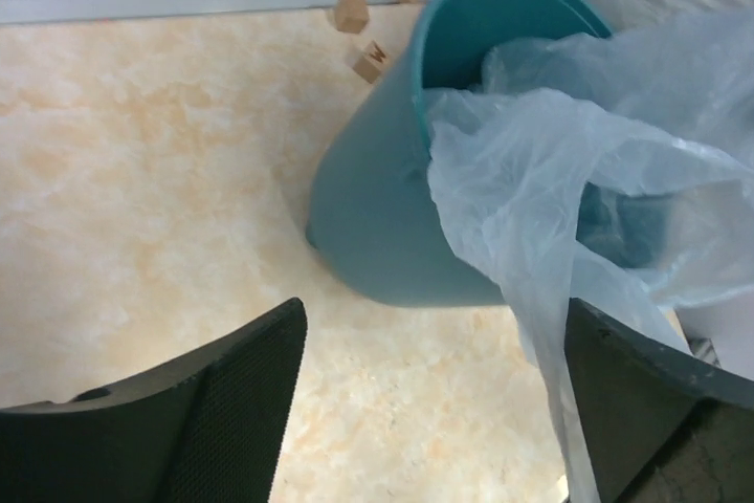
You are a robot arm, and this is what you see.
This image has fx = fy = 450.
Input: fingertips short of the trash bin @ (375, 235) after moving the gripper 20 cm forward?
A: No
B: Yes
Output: A
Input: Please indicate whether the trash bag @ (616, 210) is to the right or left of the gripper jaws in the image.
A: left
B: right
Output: B
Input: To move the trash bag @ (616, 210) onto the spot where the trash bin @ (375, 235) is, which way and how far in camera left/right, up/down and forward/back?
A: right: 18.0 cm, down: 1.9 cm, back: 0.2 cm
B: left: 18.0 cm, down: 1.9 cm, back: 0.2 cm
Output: B
